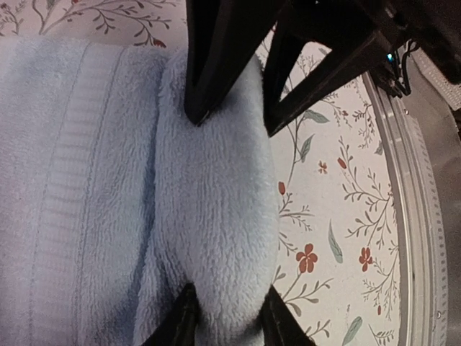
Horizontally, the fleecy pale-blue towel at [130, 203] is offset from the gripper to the left.
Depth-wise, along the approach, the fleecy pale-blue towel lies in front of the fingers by 1 inch.
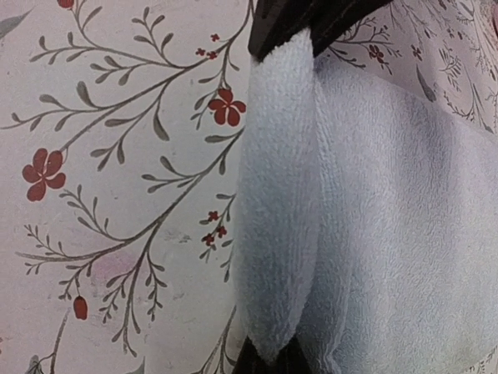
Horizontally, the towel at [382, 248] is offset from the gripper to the right.
